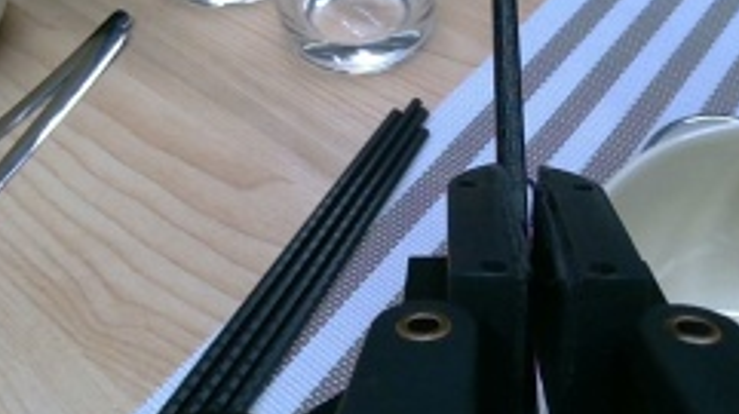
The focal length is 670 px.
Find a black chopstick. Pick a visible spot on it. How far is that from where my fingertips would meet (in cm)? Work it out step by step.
Where the fingertips would meet: at (516, 241), depth ≈ 11.2 cm
Black chopstick: at (228, 369), depth ≈ 19.7 cm
Ahead = object depth - fingertip depth = 19.7 - 11.2 = 8.5 cm
Right of the fingertips ≈ -7.9 cm
Down from the fingertips ≈ 4.3 cm
Total distance = √(ahead² + right² + down²) = √(8.5² + (-7.9)² + 4.3²) = 12.4 cm
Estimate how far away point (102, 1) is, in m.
0.29
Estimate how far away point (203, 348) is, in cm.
20.6
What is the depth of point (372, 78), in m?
0.27
